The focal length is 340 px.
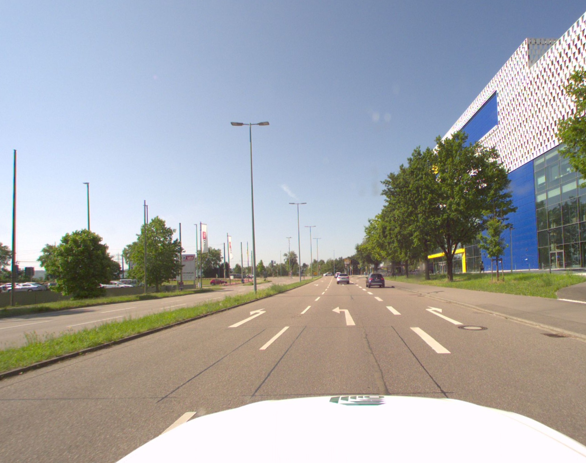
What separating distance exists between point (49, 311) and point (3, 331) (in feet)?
38.3

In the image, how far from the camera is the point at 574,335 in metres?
6.50

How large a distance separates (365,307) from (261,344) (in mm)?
7813

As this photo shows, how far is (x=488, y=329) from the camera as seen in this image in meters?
7.76

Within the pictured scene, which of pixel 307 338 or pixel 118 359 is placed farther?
pixel 307 338

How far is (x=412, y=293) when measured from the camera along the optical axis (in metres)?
22.6

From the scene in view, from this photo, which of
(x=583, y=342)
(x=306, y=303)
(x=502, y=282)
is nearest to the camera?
(x=583, y=342)

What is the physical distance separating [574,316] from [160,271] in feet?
154

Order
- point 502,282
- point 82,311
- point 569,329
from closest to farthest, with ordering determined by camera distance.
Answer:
1. point 569,329
2. point 502,282
3. point 82,311

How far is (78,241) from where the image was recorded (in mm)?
34769

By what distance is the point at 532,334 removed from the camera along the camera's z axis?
6754mm

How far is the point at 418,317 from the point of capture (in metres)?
10.3

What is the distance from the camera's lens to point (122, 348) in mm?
7458

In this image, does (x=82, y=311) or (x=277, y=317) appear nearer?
(x=277, y=317)

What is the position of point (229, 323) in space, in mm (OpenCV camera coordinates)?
(-1860, 2826, 10587)

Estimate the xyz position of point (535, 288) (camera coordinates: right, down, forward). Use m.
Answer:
(12.60, 2.81, 15.31)

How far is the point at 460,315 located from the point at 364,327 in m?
4.20

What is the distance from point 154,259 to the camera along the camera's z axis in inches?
1853

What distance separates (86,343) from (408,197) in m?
29.0

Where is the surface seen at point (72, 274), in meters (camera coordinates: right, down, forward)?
(-20.71, 4.34, 36.45)

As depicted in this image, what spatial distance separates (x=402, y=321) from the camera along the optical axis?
31.6 feet

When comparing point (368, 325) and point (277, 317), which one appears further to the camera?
point (277, 317)

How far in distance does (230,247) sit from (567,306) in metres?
71.2
